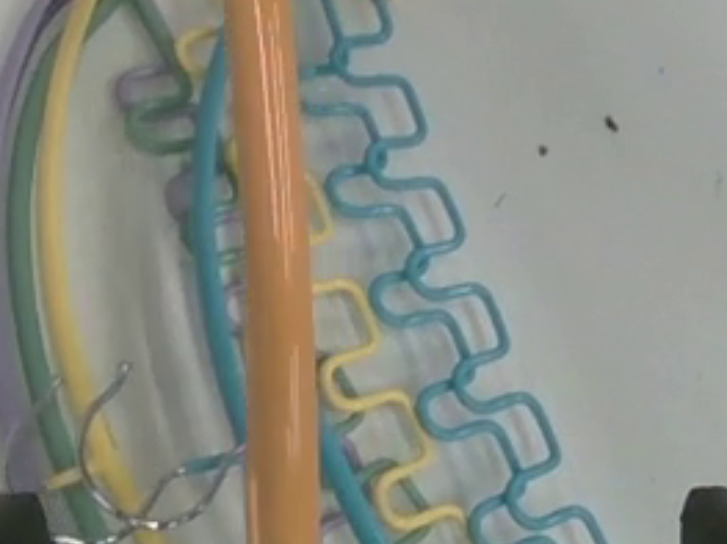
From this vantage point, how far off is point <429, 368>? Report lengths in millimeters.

473 millimeters

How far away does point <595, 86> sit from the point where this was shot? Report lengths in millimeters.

588 millimeters

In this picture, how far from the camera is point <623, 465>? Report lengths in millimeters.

497 millimeters

